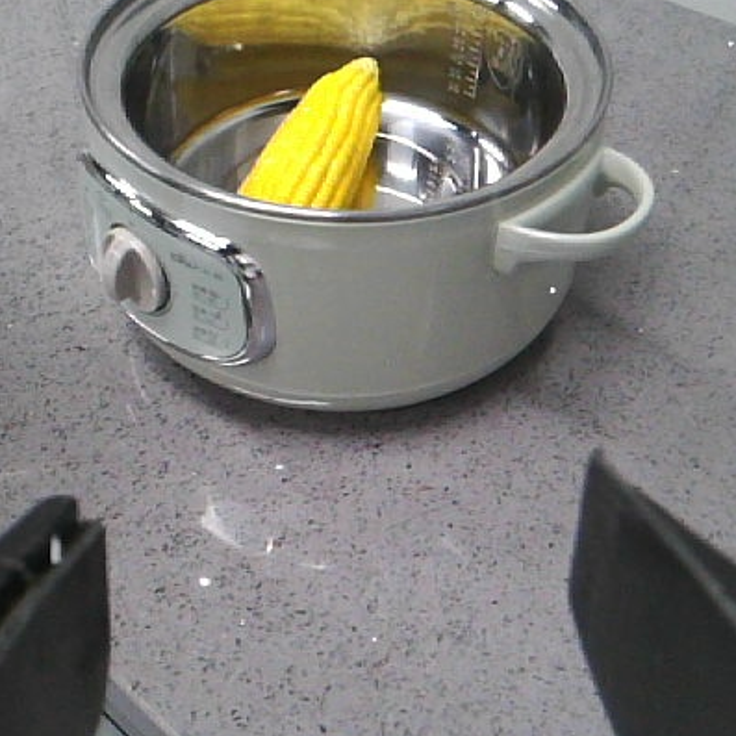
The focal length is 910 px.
Q: To widen the gap between the knob and the corn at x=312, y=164, which way in the picture should the knob be slid, right or left?
A: Left
Q: Splitting the picture with one vertical line so the knob and the corn land on different sides, which side gets the corn: right or left?
A: Right
